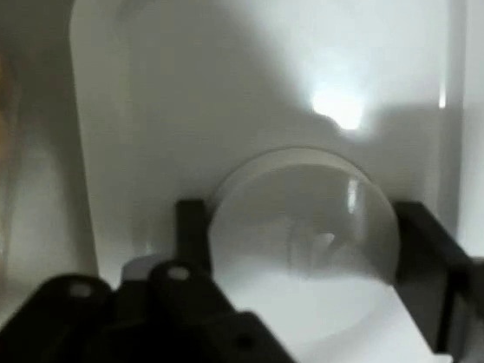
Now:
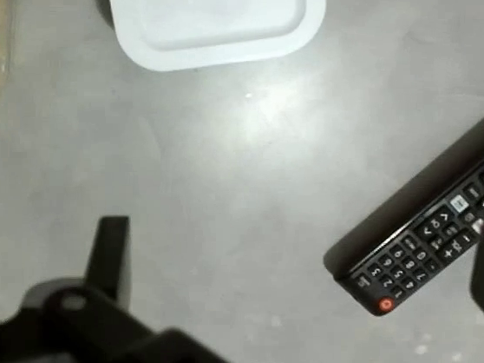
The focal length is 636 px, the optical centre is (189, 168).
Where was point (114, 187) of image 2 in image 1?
out of view
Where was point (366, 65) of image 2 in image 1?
out of view
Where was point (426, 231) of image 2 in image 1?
out of view
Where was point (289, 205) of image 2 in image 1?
out of view
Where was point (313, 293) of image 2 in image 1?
out of view
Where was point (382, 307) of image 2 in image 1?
out of view
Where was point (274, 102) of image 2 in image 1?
out of view
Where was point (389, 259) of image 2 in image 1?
out of view
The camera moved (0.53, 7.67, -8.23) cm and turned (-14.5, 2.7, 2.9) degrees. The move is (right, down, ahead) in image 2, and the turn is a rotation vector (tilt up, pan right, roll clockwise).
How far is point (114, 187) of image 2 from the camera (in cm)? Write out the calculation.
In image 1: out of view, so can't triangulate
Depth by eye ≈ 37.7 cm
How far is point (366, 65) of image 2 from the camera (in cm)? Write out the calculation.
In image 1: out of view, so can't triangulate
Depth by eye ≈ 36.1 cm
